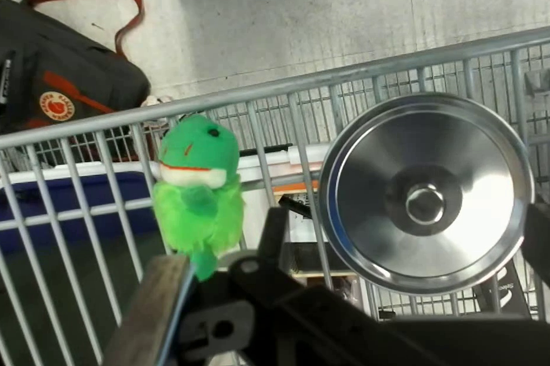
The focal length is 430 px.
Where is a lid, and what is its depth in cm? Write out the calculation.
Position in the image: (426, 174)
Opposite edges: (320, 193), (533, 193)
Apparent size = 533 - 320 = 213 px
Physical size ~ 10.6 cm
Depth = focal length * physical size / apparent size = 430 * 10.6 / 213 = 21.4 cm
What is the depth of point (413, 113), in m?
0.215
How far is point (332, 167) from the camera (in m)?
0.218
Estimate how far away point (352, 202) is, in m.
0.217
